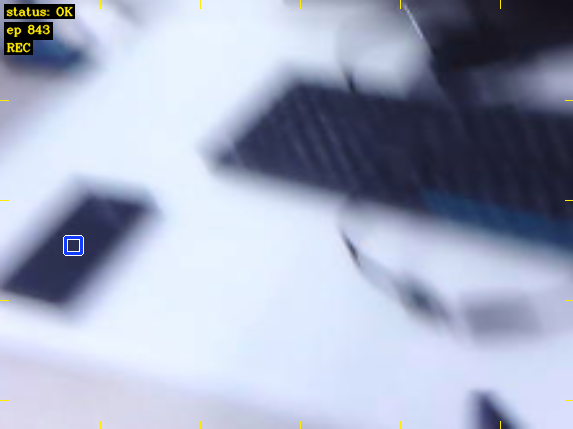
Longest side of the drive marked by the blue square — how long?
110 mm

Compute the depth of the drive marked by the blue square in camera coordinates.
632 mm

